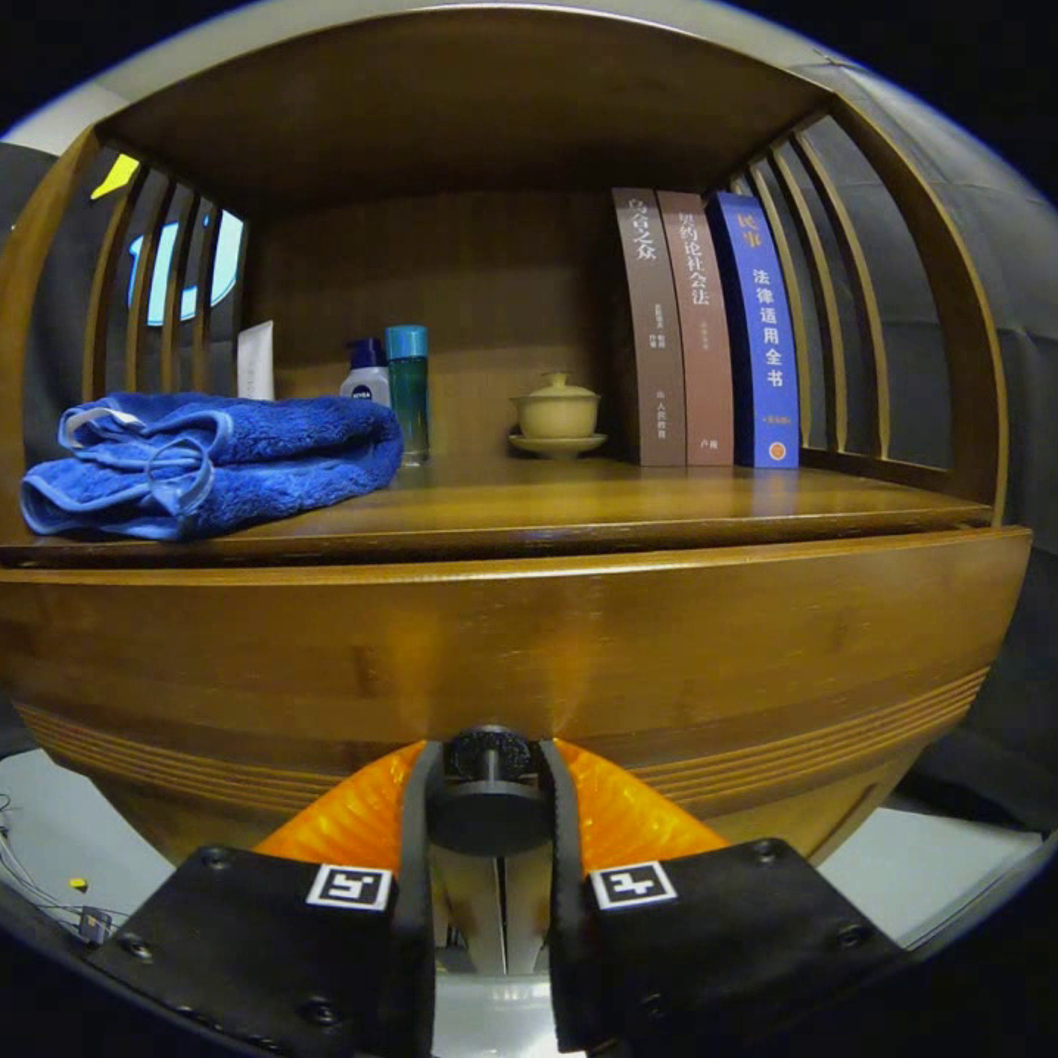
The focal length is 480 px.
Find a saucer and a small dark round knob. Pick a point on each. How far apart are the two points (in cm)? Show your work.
Saucer: at (559, 448), depth ≈ 39.0 cm
Small dark round knob: at (488, 756), depth ≈ 12.2 cm
Difference across the image ≈ 16.9 cm
Depth difference = 39.0 - 12.2 = 26.8 cm
Straight-line distance = √(difference across the image² + depth difference²) = √(16.9² + 26.8²) = 31.7 cm
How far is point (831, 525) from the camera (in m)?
0.142
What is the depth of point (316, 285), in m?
0.425
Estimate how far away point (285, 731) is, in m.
0.132
